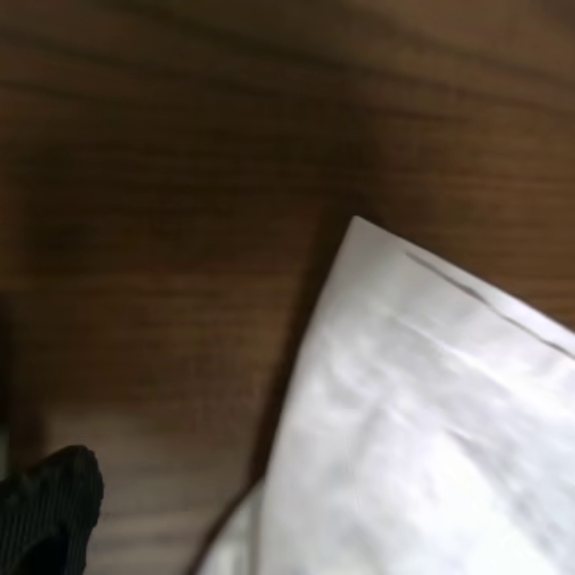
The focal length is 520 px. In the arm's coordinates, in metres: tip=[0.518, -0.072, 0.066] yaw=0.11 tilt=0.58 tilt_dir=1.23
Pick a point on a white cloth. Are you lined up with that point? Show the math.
White cloth: pixel (457, 404)
Going straight down, the gripper lands at: (280, 409)
Offset right in the image: about 0.060 m
Offset up in the image: about -0.001 m
Image right, in the arm's axes = (cos(yaw), sin(yaw)) = (cos(0.11), sin(0.11)) = (0.994, 0.110)
Image up, in the arm's axes = (-sin(yaw), cos(yaw)) = (-0.110, 0.994)
Move = offset right * image right + offset up * image up = 0.060 * (0.994, 0.110) + (-0.001) * (-0.110, 0.994) = (0.060, 0.006) m
New position = tip + move = (0.518, -0.072) + (0.060, 0.006) = (0.578, -0.066) m
Length of the move = sqrt(0.060^2 + 0.006^2) = 0.060 m
Lined up (within 0.02 m)? 0.060 >= 0.02, so no
